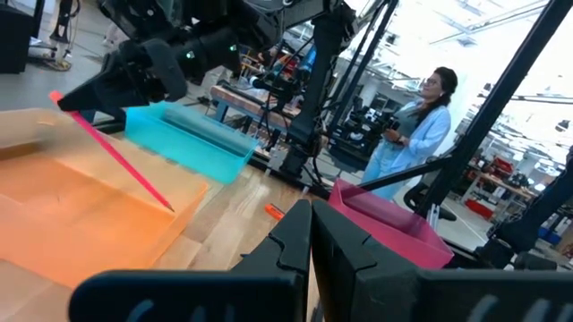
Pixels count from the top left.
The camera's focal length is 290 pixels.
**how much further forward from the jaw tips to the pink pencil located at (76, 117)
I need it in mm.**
200 mm

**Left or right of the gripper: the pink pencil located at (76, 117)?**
left

